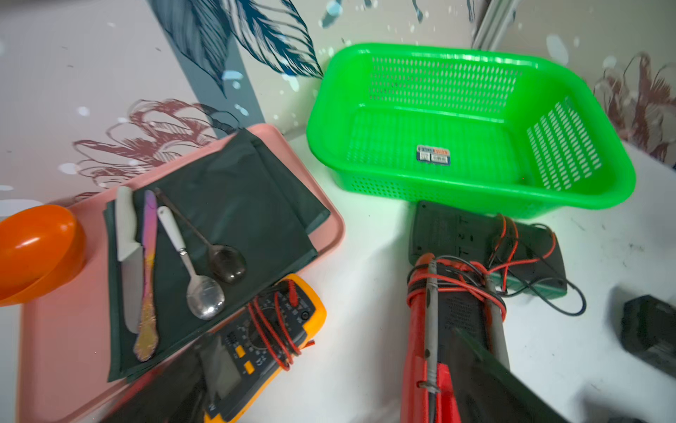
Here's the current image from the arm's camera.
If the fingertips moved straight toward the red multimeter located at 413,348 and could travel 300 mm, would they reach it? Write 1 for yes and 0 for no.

1

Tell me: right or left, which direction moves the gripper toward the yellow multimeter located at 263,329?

left

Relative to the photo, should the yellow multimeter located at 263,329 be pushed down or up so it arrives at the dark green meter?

up

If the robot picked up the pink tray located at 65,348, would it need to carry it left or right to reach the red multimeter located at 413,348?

right

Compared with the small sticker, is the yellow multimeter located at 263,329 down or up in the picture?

down

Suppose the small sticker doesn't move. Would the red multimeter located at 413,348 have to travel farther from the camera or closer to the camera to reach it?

farther

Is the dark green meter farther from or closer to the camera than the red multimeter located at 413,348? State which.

farther

